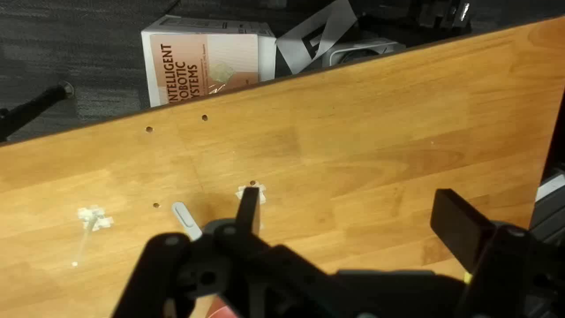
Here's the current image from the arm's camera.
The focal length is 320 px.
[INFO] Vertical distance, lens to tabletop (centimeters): 45
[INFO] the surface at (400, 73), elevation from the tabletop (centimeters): 0
